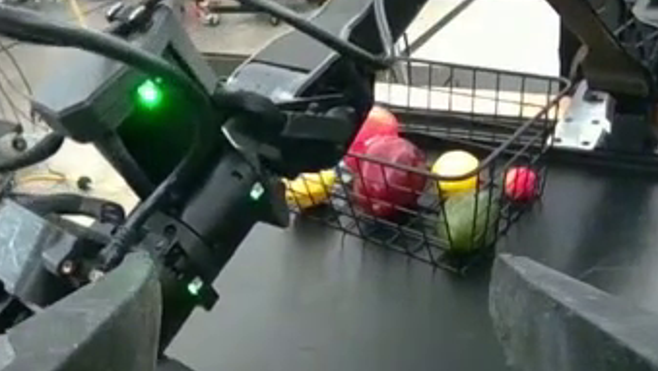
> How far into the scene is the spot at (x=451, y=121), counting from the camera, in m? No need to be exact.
approx. 0.85 metres
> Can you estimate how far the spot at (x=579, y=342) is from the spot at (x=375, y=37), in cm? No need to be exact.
approx. 30 centimetres
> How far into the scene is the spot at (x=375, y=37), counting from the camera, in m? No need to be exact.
approx. 0.37 metres
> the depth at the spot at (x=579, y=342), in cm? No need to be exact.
approx. 8 centimetres
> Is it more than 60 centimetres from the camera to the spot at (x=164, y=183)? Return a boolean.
false
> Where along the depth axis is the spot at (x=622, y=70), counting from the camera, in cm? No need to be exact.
approx. 64 centimetres
